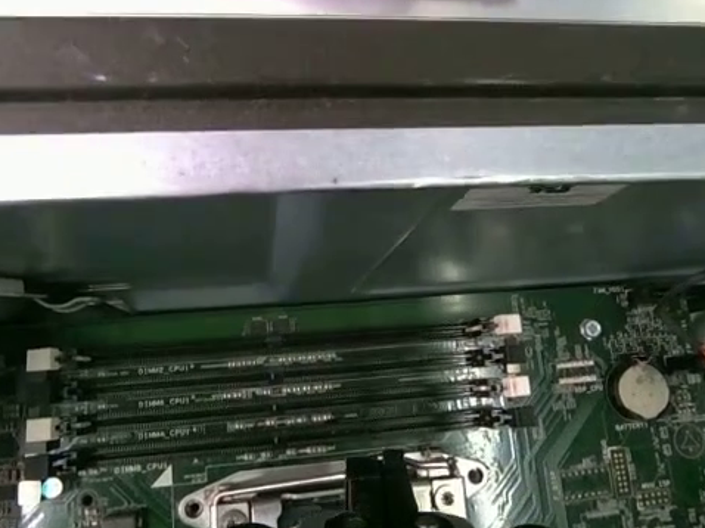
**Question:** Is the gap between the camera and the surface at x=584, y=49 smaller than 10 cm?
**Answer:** Yes.

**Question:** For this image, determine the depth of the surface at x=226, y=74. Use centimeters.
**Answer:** Its depth is about 5.7 cm.

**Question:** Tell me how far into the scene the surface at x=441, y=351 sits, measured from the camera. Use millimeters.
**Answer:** Looks like 207 mm.

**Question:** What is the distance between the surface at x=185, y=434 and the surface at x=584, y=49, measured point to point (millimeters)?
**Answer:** Roughly 168 mm.

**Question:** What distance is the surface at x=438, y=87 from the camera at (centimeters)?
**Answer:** That's 6.1 cm.

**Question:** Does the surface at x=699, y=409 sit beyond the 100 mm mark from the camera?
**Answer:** Yes.

